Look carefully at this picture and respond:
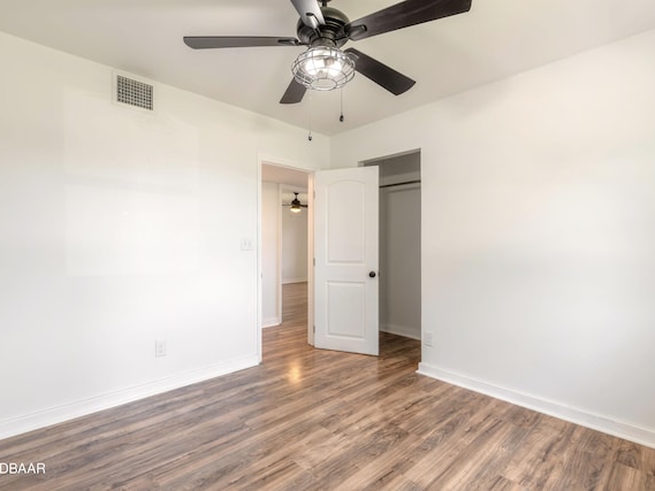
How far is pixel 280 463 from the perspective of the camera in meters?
1.86

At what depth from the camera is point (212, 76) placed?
2.63 metres

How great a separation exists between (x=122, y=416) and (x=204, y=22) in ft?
8.91

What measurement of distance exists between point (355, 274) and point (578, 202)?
211cm

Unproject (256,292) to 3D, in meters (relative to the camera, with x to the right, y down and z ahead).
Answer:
(-0.74, 0.49, 3.38)

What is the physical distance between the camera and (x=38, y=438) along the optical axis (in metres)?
2.05

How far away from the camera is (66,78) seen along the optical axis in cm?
230

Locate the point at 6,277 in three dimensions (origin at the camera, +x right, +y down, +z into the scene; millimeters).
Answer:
(-2068, 208, 2069)

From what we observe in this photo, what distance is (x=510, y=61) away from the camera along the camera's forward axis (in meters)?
2.44

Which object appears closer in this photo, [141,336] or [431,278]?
[141,336]

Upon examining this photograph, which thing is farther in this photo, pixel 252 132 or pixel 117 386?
pixel 252 132

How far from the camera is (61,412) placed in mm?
2243

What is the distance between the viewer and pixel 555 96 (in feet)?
8.08

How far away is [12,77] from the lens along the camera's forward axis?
210 centimetres

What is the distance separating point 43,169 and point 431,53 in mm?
2803

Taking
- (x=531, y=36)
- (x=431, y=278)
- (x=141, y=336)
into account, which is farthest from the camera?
(x=431, y=278)

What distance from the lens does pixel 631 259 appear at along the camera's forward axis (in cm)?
218

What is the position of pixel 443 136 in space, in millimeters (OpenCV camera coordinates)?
(1088, -1024, 3093)

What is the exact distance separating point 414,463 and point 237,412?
1.28 metres

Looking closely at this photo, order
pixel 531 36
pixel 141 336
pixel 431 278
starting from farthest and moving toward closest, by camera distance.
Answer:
pixel 431 278 → pixel 141 336 → pixel 531 36

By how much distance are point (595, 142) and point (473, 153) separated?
833 mm

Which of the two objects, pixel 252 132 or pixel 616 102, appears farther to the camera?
pixel 252 132

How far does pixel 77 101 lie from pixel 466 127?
3.11 m
